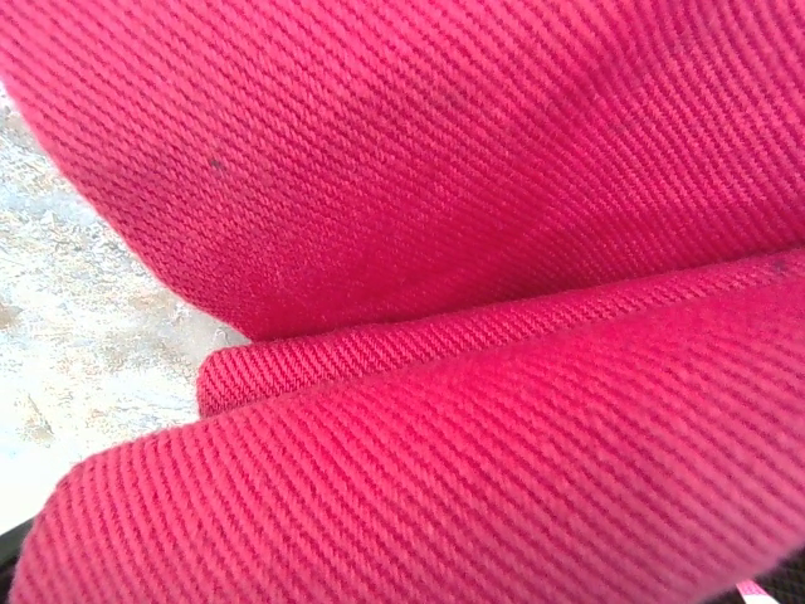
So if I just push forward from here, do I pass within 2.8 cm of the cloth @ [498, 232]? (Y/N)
N
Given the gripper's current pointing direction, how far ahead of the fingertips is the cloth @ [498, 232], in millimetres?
5 mm
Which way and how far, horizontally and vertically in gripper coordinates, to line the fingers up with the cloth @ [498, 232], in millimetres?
14 mm to the right; 48 mm up
